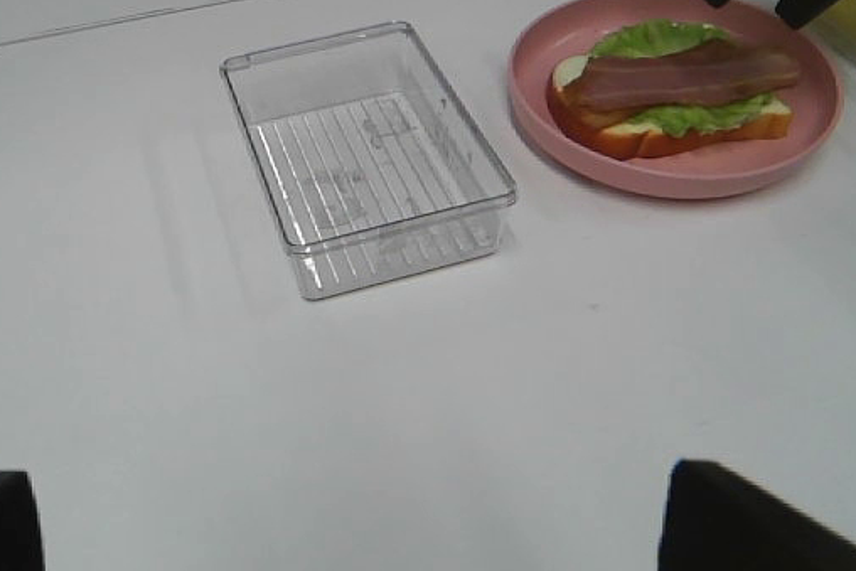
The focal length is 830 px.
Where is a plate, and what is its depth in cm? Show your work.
Pixel: (728, 169)
Endpoints: (509, 93), (841, 93)
Size in pixels = 841 − 509 = 332 px
Physical size ≈ 20.5 cm
Distance from the camera = focal length × physical size / size in pixels = 830 × 20.5 / 332 = 51.2 cm
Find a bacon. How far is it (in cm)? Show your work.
Pixel: (716, 73)
Endpoints: (571, 95), (794, 59)
Size in pixels = √((794 − 571)² + (95 − 59)²) = 226 px
Physical size ≈ 15.0 cm
Distance from the camera = focal length × physical size / size in pixels = 830 × 15.0 / 226 = 55.1 cm
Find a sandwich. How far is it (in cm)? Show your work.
Pixel: (664, 88)
Endpoints: (547, 105), (797, 65)
Size in pixels = √((797 − 547)² + (105 − 65)²) = 253 px
Physical size ≈ 15.9 cm
Distance from the camera = focal length × physical size / size in pixels = 830 × 15.9 / 253 = 52.2 cm
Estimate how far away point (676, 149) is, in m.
0.53
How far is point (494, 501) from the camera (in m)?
0.39
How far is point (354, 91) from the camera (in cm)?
59.2
